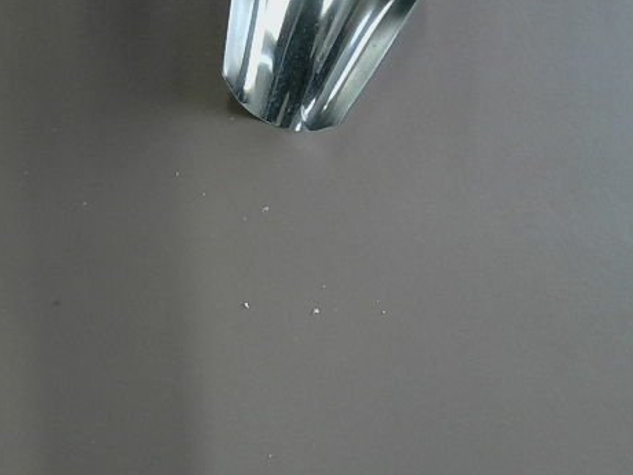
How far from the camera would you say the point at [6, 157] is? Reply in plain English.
It's roughly 34.1 centimetres from the lens.
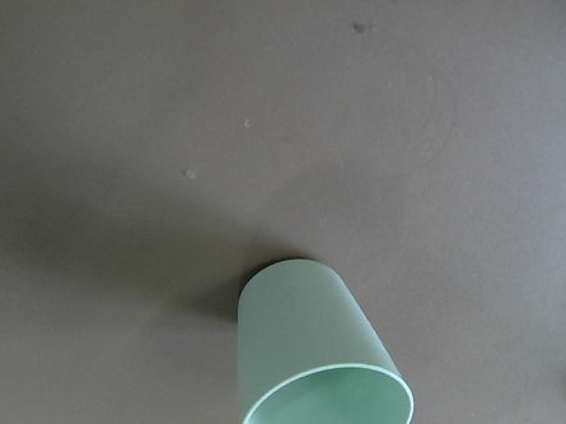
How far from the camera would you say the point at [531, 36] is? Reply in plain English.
It's roughly 24.9 centimetres from the lens.
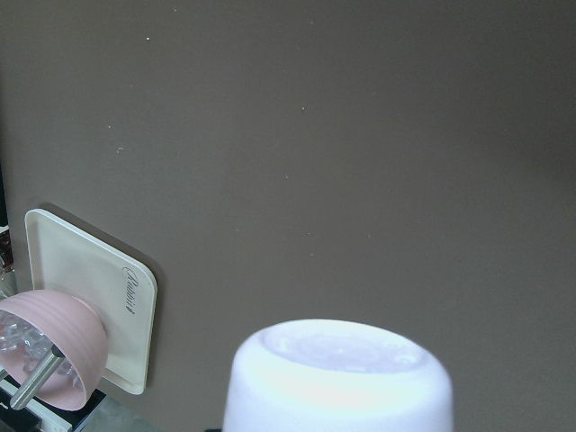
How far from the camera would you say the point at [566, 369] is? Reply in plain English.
It's roughly 38.8 centimetres from the lens.
